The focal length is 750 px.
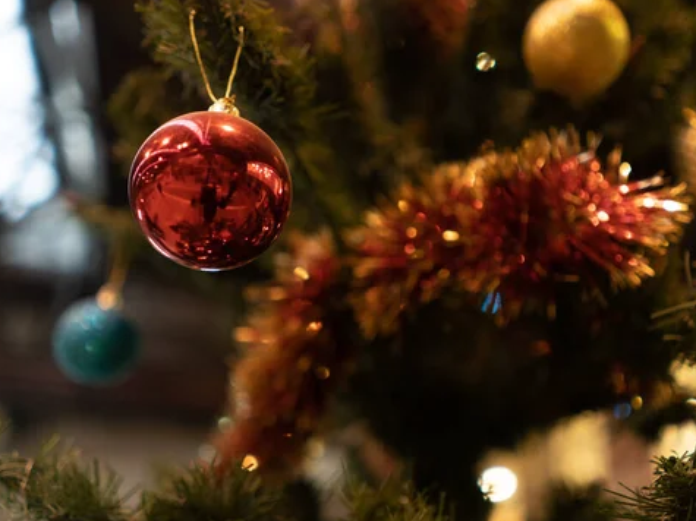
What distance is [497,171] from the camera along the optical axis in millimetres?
459

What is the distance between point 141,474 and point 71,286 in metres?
0.56

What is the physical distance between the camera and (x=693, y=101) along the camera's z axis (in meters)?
0.60

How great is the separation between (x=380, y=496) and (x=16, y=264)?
1560mm

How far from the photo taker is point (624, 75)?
1.83ft

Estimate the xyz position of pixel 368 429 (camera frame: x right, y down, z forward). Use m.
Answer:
(0.02, 0.13, 0.59)

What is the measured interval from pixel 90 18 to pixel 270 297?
2.50 ft

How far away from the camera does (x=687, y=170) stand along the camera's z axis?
21.3 inches

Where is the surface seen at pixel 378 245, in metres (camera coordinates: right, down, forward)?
(0.02, -0.01, 0.49)

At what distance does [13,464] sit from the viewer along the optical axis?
0.41 meters

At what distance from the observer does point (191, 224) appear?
36 cm

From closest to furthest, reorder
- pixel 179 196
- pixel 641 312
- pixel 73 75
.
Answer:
1. pixel 179 196
2. pixel 641 312
3. pixel 73 75

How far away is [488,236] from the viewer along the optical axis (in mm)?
447

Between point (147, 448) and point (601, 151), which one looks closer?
point (601, 151)

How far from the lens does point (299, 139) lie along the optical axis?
505 millimetres

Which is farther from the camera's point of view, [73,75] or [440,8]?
[73,75]

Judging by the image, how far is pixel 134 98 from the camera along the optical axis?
2.08 ft

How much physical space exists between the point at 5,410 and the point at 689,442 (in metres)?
1.65

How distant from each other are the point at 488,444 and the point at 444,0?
359mm

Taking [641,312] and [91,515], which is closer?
[91,515]

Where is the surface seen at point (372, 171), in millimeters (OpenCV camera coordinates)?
(20, -71, 605)

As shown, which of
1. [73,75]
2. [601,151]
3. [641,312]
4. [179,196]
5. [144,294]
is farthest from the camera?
[144,294]

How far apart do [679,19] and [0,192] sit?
53.0 inches
